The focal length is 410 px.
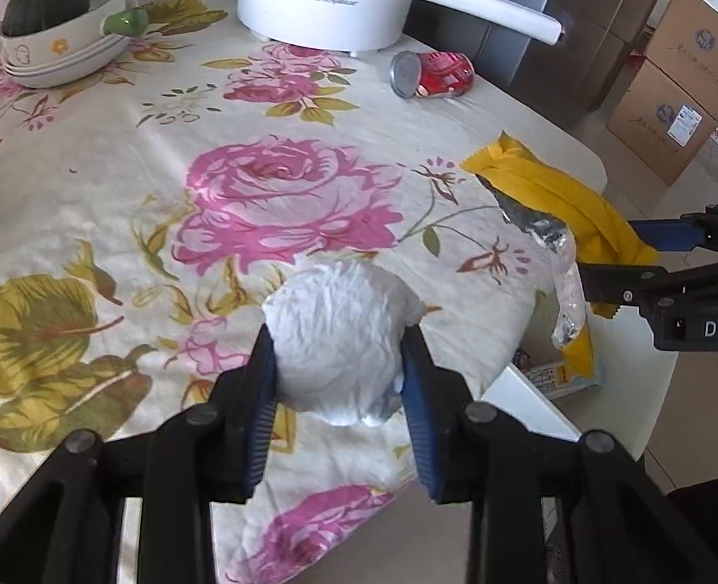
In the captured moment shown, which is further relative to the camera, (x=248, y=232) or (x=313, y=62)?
(x=313, y=62)

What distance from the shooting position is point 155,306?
22.1 cm

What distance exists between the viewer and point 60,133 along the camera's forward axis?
0.876 ft

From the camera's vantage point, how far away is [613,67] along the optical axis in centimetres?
90.0

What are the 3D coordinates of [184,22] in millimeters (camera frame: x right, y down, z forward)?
(-219, -333, 394)

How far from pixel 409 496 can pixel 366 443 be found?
0.339 metres

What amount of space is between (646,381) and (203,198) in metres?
0.473

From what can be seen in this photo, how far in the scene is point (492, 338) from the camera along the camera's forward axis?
0.249 metres

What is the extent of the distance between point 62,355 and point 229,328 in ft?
0.344

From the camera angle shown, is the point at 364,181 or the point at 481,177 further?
the point at 364,181

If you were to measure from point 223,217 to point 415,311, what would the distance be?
184 mm

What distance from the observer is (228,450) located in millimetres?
73

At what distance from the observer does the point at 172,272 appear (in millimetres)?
234

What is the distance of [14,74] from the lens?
25.3cm

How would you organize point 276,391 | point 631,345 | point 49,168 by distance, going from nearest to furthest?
point 276,391, point 49,168, point 631,345

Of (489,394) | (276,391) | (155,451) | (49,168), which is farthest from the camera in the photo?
(489,394)

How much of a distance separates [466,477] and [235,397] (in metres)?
0.051

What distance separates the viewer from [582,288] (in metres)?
0.162

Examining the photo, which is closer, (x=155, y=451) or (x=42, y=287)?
(x=155, y=451)

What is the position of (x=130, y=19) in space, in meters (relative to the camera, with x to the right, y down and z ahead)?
(-0.209, -0.241, 0.264)

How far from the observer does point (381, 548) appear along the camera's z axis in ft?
1.451

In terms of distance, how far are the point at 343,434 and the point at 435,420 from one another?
14.1 centimetres

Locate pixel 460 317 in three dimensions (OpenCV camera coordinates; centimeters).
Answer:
(6.5, 1.7, 25.4)
